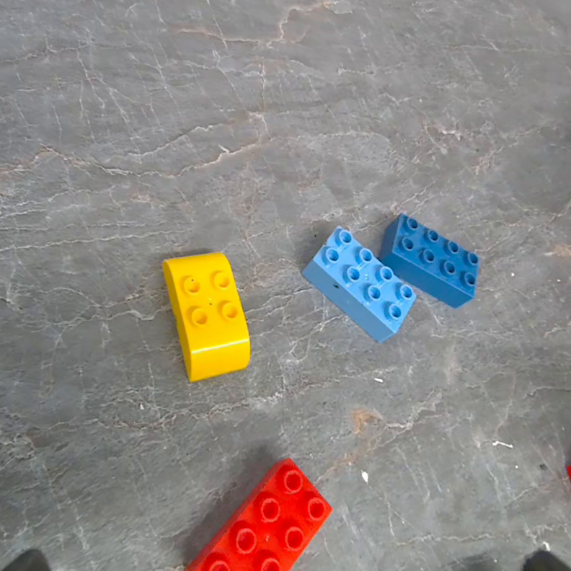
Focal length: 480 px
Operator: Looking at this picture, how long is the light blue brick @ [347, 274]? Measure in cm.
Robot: Maybe 6.3 cm.
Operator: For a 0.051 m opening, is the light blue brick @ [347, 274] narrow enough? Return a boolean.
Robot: true
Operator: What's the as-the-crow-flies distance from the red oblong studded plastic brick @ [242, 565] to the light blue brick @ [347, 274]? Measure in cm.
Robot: They're about 15.1 cm apart.
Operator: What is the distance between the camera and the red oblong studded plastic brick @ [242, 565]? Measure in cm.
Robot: Roughly 21.0 cm.
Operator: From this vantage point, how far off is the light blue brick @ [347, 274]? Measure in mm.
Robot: That's 281 mm.
